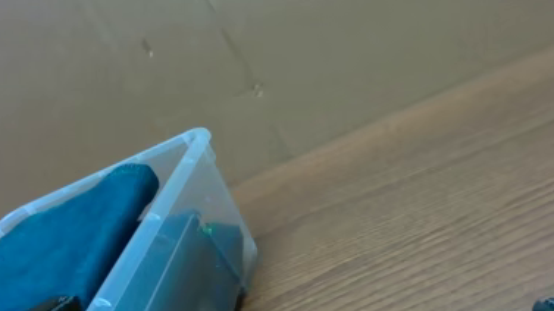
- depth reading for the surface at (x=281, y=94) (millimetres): 627
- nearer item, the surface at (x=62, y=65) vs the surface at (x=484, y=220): surface at (x=484, y=220)
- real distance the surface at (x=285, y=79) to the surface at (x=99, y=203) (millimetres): 297
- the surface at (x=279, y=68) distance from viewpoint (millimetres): 614
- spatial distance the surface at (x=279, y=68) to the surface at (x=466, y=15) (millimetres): 241
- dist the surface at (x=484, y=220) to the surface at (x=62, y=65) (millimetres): 537
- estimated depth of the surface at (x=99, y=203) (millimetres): 411
